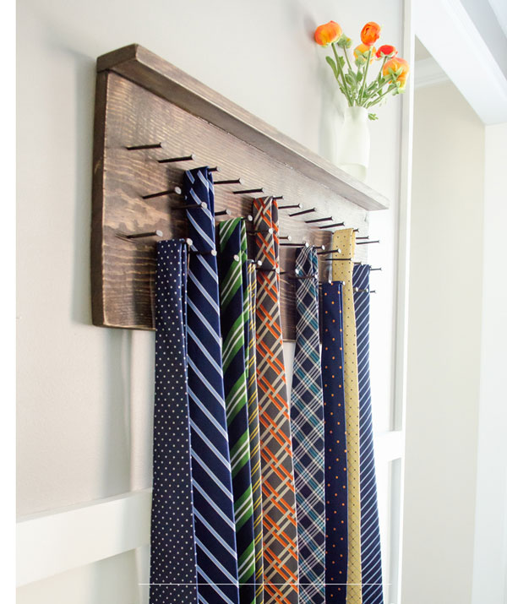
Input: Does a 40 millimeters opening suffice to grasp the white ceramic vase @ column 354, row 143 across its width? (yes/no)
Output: No.
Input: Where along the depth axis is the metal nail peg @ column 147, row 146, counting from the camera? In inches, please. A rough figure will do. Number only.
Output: 45
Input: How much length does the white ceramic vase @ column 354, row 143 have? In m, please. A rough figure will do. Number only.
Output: 0.13
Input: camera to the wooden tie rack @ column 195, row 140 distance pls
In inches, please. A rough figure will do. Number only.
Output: 49
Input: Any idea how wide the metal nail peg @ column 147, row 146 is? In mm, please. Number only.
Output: 5
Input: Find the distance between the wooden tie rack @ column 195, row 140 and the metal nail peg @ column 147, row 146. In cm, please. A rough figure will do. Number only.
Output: 13
